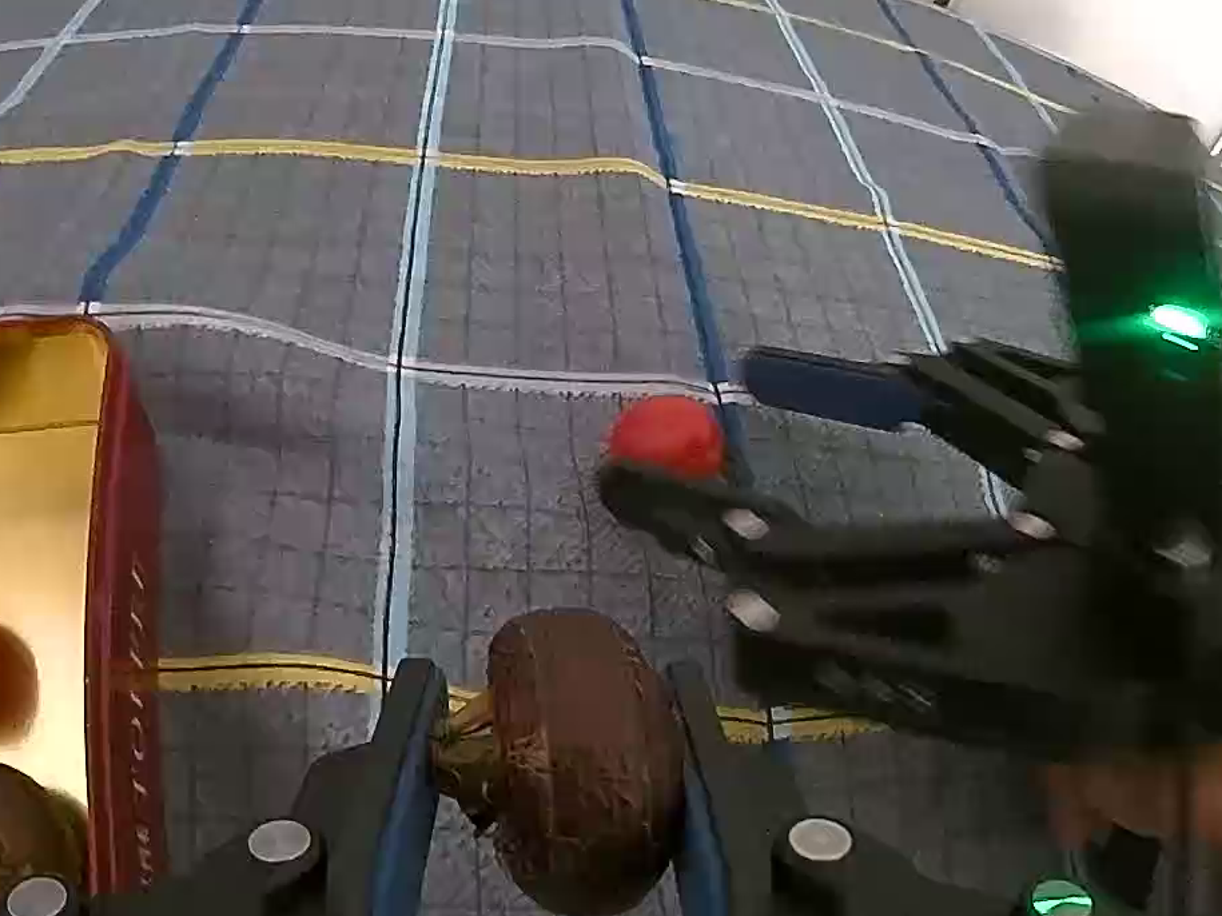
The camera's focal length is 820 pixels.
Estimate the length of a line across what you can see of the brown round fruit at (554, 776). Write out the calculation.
Actual span ≈ 2.9 cm
Edge pixels: (487, 827), (668, 690)
Span in pixels = √((668 - 487)² + (827 - 690)²) = 227 px
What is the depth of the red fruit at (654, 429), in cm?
22.8
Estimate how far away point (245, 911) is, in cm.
6.3
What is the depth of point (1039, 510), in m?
0.153
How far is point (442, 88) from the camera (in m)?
0.339
